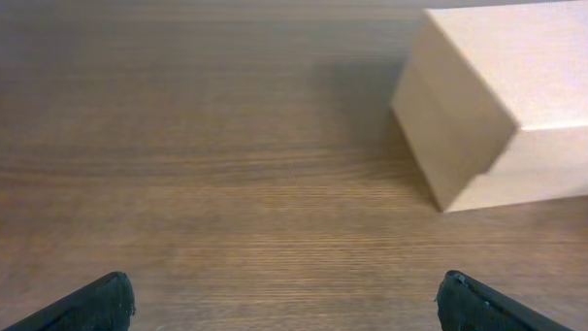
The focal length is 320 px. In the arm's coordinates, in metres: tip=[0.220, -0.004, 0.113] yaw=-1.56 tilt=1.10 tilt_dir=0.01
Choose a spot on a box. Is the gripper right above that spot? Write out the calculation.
Box: at (496, 98)
Going straight down, the gripper lands: below the image
Gap right in the image ≈ 0.127 m
Gap up in the image ≈ 0.125 m
Image right, in the arm's axes = (cos(yaw), sin(yaw)) = (cos(-1.56), sin(-1.56)) = (0.011, -1.000)
Image up, in the arm's axes = (-sin(yaw), cos(yaw)) = (1.000, 0.011)
Move = gap right × image right + gap up × image up = 0.127 × (0.011, -1.000) + 0.125 × (1.000, 0.011) = (0.126, -0.126) m
Target = tip + move = (0.220, -0.004) + (0.126, -0.126) = (0.346, -0.130) m
Length of the move = √(0.126² + (-0.126)²) = 0.178 m
Lined up (within 0.02 m)? 0.178 ≥ 0.02, so no
